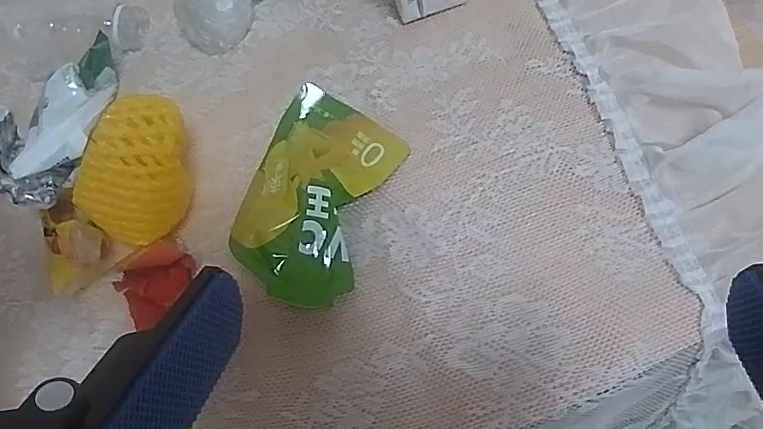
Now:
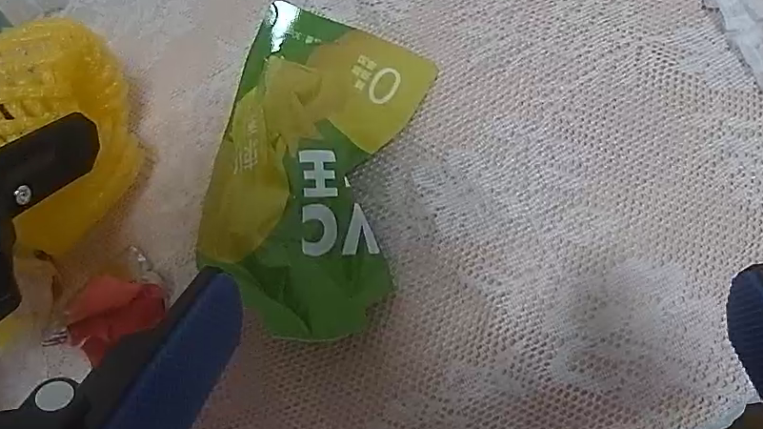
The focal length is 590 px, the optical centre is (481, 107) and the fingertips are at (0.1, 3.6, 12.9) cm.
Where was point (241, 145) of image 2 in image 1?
[270, 176]
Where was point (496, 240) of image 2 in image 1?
[427, 267]
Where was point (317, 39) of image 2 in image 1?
[332, 115]
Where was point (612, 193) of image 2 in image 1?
[510, 248]
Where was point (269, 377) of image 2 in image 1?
[258, 335]
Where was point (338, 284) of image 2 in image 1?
[318, 275]
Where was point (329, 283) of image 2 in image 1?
[312, 273]
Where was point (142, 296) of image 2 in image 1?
[179, 262]
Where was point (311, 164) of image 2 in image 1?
[314, 195]
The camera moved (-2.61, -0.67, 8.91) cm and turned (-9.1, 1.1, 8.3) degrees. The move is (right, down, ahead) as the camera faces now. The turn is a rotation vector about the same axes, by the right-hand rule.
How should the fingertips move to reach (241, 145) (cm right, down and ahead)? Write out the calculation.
Same point in image 1: (270, 176)
Lens distortion: too large to triangulate
Depth by eye: about 17.0 cm
Right of the camera: about -7.4 cm
Down from the camera: about 1.2 cm
From the fingertips = (right, down, depth) - fingertips = (-7.4, 1.2, 17.0) - (0.1, 3.6, 12.9) = (-7.5, -2.4, 4.1) cm
Between the fingers? no
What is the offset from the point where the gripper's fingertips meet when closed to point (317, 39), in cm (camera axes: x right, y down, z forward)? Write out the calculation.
Same point in image 1: (332, 115)
Lens distortion: small
Corrected for the turn = (332, 115) rotated by (9.1, -1.1, -8.3) degrees = (315, 44)
Parallax in y = 44 - 39 = 5 px, too small to triangulate
Depth by eye: about 20.2 cm
Right of the camera: about -5.8 cm
Down from the camera: about -2.4 cm
From the fingertips = (right, down, depth) - fingertips = (-5.8, -2.4, 20.2) - (0.1, 3.6, 12.9) = (-5.9, -6.0, 7.3) cm
Between the fingers? no
